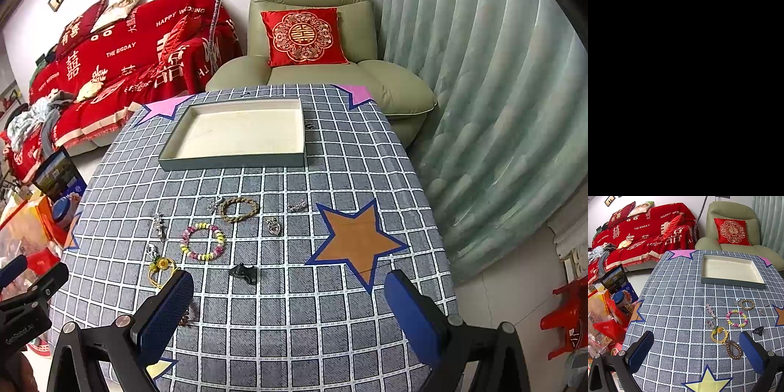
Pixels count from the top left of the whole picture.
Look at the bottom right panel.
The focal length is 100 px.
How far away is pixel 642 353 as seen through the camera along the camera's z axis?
0.08 meters

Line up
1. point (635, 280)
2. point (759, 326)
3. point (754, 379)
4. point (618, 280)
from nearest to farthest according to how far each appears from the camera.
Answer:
point (754, 379) < point (759, 326) < point (618, 280) < point (635, 280)

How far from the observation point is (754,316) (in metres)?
0.29

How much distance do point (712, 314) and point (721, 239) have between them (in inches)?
40.30

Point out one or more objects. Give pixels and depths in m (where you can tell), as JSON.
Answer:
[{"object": "tray", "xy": [732, 282], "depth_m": 0.371}, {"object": "star clip", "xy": [710, 311], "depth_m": 0.317}, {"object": "table", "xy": [678, 354], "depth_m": 0.242}, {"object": "beaded bracelet", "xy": [737, 319]}, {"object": "braided ring", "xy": [747, 304]}]

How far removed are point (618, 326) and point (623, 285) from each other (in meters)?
0.32

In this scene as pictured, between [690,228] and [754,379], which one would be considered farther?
[690,228]

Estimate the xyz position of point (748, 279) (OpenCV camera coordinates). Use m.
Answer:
(0.290, -0.075, 0.407)

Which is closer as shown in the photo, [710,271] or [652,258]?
[710,271]

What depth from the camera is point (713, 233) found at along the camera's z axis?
1.09 meters

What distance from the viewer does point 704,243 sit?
0.86 metres

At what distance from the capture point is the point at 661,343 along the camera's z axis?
268 millimetres

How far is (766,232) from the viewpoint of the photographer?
0.88 m

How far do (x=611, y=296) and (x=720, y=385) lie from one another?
2.354ft

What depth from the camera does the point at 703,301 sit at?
1.151 ft

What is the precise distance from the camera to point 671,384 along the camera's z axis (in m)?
0.18

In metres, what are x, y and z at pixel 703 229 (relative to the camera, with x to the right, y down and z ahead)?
(0.261, -1.090, 1.433)

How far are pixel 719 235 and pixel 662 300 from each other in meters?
1.05
